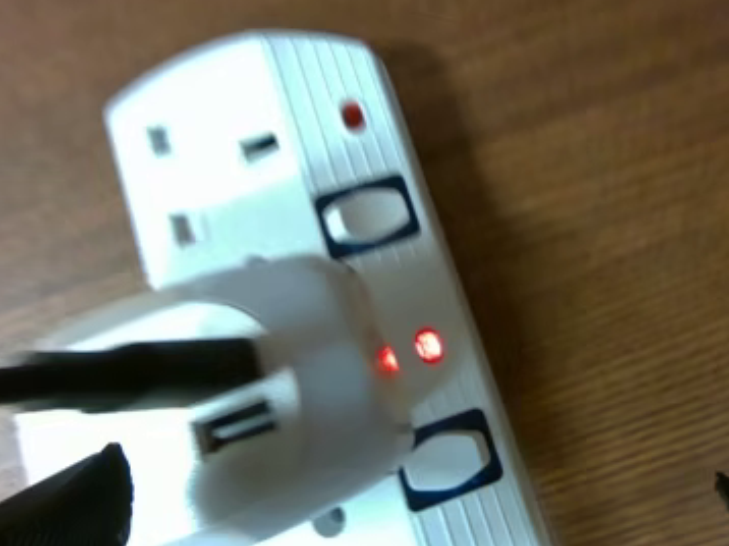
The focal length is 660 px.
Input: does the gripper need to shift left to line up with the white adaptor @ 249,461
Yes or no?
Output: Yes.
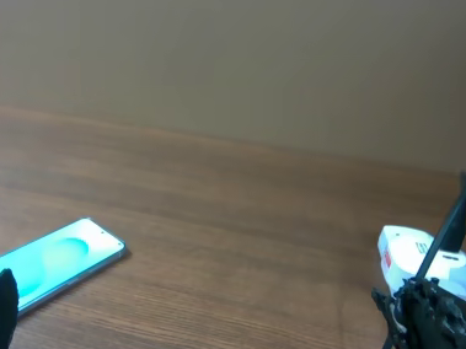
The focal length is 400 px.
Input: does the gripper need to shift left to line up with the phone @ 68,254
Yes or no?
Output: Yes.
